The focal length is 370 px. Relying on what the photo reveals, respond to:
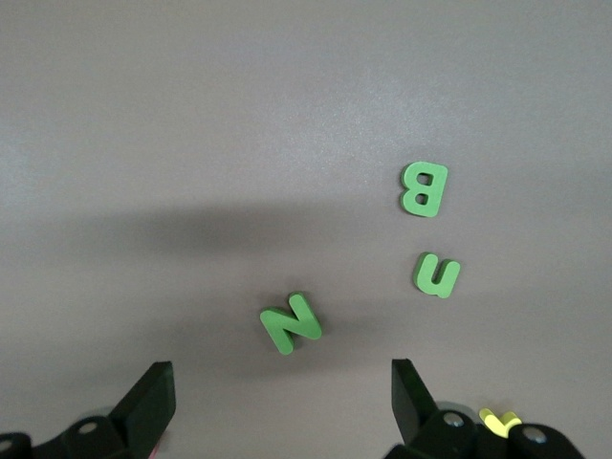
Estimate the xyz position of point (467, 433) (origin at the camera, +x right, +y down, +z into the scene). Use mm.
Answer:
(42, 54, 98)

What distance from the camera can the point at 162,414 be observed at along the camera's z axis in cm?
13.8

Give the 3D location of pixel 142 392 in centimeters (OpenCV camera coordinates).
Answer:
(-5.7, 5.5, 12.5)

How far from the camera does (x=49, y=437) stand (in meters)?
0.191

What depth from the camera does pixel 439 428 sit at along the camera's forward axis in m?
0.101

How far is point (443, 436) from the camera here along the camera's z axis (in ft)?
0.319

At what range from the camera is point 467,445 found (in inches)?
3.71

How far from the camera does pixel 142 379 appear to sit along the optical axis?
132mm

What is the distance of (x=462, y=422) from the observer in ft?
0.336

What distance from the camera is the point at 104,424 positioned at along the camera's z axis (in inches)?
4.18

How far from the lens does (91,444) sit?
0.096m
